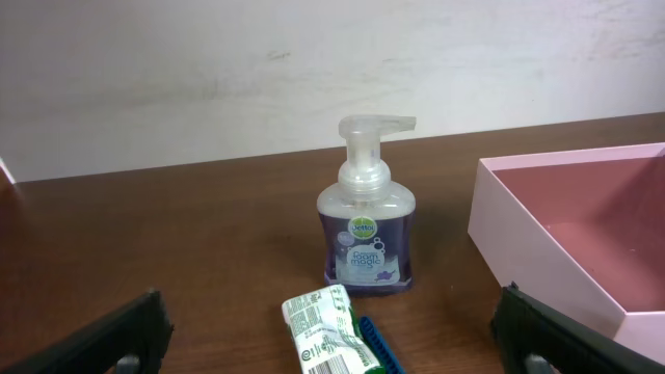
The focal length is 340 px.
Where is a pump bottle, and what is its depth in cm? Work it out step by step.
Location: (366, 212)
Endpoints: (317, 205), (415, 205)
Size in pixels = 415 - 317 = 98 px
True size: about 7.9 cm
Distance from the camera = focal length * true size / size in pixels = 340 * 7.9 / 98 = 27.4 cm
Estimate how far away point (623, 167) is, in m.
0.34
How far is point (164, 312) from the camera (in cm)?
9.5
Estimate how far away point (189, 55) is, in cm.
53.8
